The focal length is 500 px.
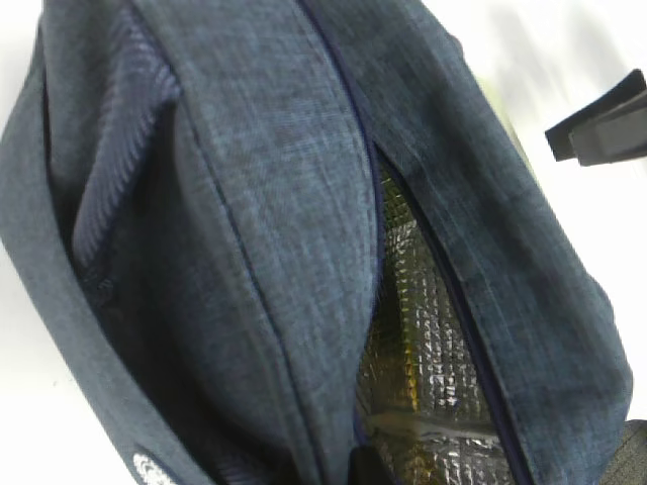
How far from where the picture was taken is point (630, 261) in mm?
440

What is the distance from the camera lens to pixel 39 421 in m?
0.249

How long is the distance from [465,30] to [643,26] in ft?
0.797

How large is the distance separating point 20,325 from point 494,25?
41.3cm

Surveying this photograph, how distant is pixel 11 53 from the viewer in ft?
0.912

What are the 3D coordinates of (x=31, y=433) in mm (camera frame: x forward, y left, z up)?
(247, 144, -102)

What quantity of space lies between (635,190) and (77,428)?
0.480 metres

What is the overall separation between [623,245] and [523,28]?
0.689ft

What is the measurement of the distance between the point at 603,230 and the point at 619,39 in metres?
0.206

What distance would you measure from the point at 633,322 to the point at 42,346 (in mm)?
441

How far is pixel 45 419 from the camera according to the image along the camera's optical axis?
0.251 m

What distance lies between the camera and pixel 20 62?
0.914ft

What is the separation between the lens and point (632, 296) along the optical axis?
0.432 meters

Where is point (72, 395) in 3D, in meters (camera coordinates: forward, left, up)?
(0.257, 0.129, -0.087)

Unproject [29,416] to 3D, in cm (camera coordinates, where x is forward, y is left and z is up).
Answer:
(24.8, 14.5, -9.4)

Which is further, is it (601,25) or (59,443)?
(601,25)

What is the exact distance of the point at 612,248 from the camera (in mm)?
434

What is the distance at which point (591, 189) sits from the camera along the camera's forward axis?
1.439 ft

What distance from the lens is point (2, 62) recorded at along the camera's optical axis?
0.276 meters
